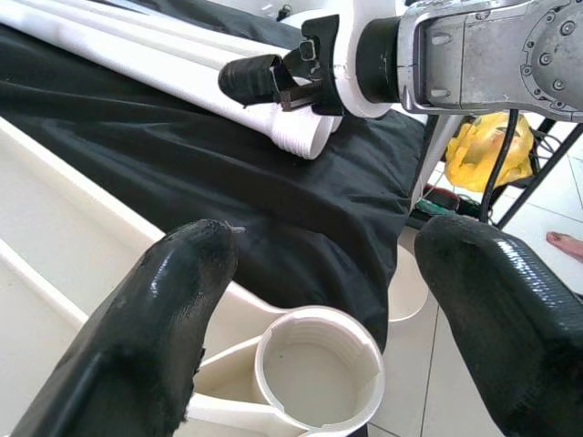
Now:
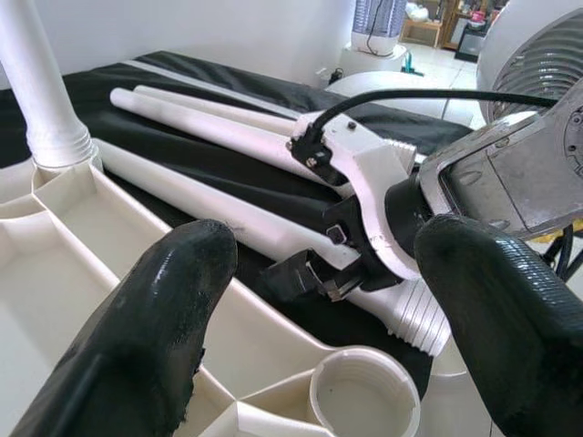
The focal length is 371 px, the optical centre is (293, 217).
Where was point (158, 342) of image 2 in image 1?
on the gripper
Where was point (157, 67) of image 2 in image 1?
out of view
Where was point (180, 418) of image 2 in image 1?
on the gripper
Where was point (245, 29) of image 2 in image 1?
out of view
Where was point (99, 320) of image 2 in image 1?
on the gripper
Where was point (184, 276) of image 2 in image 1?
on the gripper
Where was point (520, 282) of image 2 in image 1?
on the gripper
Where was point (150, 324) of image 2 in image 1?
on the gripper
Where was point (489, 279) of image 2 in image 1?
on the gripper
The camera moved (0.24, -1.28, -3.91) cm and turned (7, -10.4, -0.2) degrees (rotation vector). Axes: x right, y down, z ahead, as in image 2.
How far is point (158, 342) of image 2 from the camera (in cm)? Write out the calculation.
Same point in image 1: it moves with the camera, so can't triangulate
Depth by eye: about 6.0 cm
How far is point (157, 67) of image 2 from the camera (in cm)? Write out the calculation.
Same point in image 1: out of view, so can't triangulate
Depth by eye: about 64.8 cm
